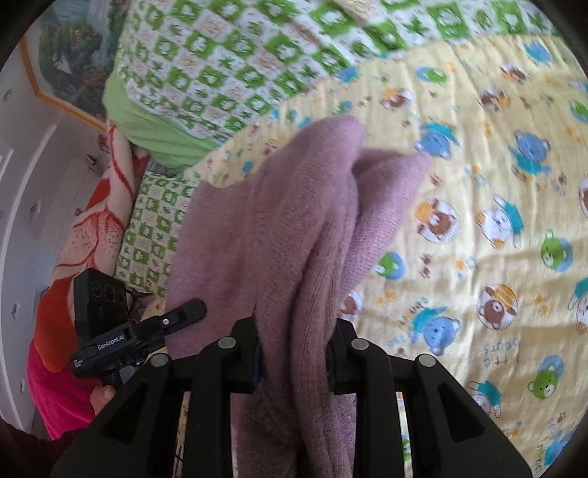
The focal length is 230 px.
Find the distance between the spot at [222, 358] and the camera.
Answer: Around 75 millimeters.
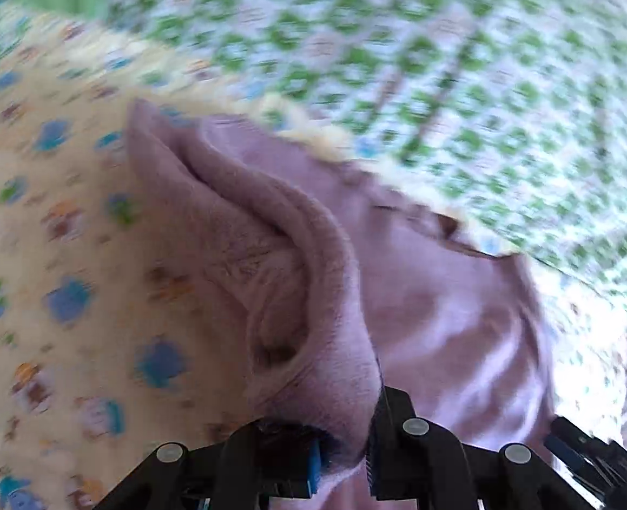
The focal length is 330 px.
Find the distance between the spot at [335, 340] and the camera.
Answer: Around 83 millimeters.
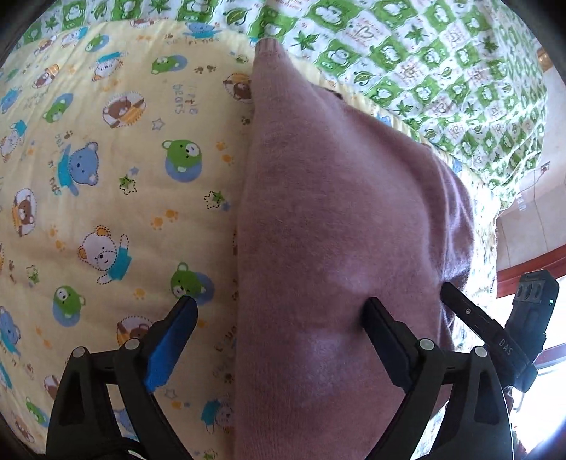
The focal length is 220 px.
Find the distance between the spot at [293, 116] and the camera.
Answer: Around 106 millimeters.
